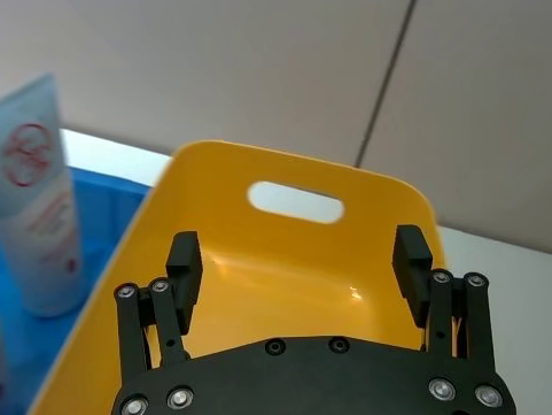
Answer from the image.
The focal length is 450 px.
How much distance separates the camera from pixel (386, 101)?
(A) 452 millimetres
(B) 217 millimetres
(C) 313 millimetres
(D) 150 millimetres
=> A
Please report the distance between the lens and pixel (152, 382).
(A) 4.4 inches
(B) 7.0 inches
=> A
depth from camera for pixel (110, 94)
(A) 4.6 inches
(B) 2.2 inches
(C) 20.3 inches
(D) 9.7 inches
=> C
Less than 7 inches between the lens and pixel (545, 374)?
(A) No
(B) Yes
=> A
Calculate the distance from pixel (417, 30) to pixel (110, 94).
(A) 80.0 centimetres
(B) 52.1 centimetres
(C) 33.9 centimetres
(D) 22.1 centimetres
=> C
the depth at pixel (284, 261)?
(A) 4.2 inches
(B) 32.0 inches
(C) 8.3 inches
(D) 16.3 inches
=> D
